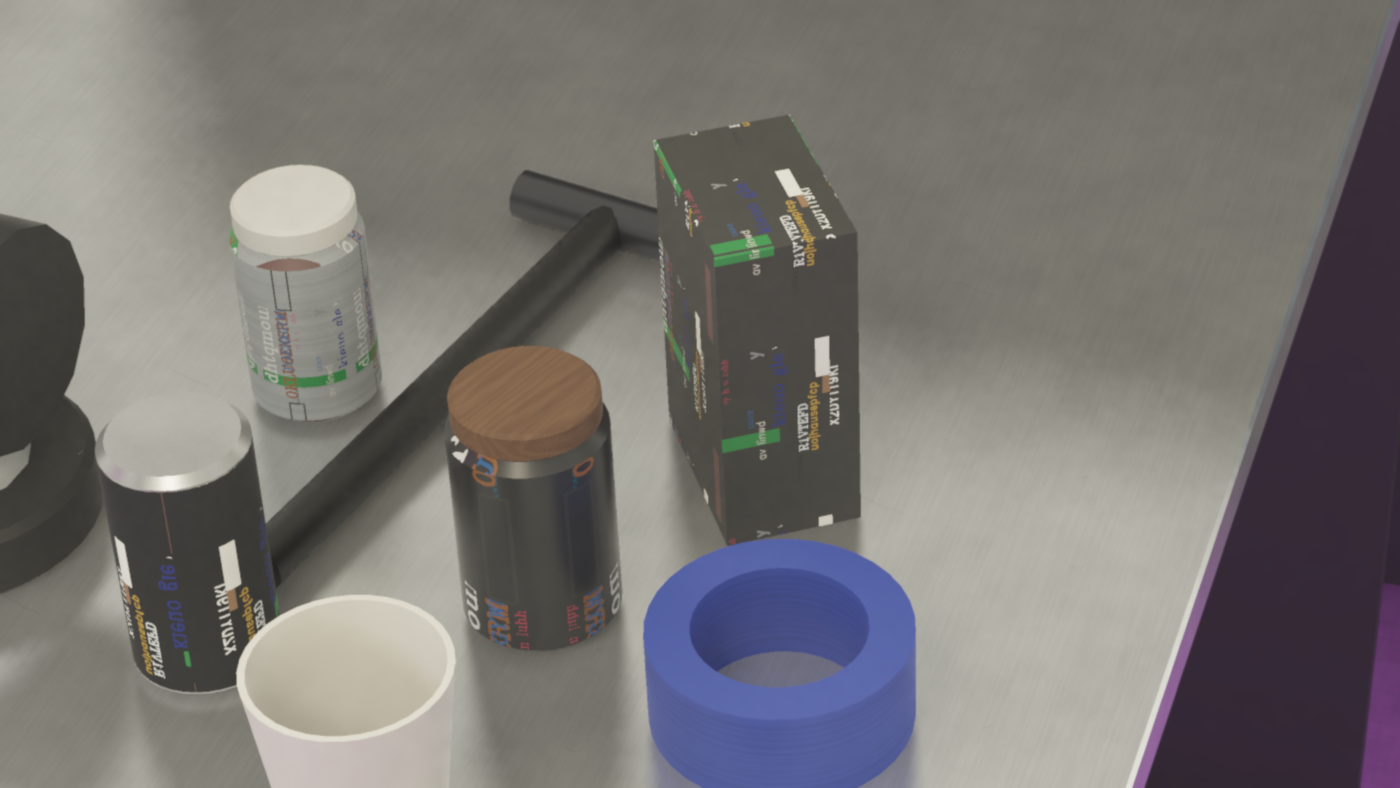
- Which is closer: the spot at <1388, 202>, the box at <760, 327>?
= box at <760, 327>
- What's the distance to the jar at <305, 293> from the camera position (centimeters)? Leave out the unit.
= 156
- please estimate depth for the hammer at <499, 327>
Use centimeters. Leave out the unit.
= 163
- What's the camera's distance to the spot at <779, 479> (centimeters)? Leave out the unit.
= 152
